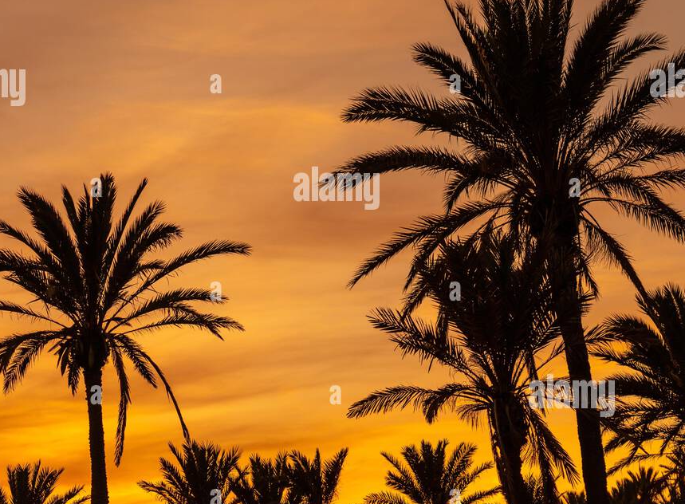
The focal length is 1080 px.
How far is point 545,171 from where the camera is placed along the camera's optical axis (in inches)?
890

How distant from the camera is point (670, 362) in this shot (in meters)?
27.5

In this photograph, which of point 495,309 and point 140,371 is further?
point 140,371

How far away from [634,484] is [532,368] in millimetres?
20726

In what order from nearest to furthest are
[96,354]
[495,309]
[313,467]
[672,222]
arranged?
1. [495,309]
2. [672,222]
3. [96,354]
4. [313,467]

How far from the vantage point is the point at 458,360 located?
20.4 metres

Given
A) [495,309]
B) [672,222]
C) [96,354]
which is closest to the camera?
[495,309]

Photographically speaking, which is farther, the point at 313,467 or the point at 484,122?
the point at 313,467

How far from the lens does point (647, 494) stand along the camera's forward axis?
34157mm

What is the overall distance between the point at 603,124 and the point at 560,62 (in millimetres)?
1572

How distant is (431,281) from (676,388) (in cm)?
1113

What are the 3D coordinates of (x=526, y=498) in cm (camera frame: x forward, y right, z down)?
(1927, 327, 438)

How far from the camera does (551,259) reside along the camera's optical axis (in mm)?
20657

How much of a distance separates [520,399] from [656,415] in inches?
417

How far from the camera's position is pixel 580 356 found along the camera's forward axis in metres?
21.3

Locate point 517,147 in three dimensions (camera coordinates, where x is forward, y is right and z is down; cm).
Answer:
(2288, 373, -223)

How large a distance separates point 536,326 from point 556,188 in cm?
400

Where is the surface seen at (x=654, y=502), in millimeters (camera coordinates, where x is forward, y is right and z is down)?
(35014, 10051, 8055)

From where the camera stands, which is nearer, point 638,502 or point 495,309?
point 495,309

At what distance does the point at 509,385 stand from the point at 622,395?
976 centimetres

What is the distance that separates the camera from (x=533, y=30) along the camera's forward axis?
73.3 feet

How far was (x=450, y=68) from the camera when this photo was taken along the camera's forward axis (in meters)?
23.2

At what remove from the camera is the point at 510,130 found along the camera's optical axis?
2273 centimetres
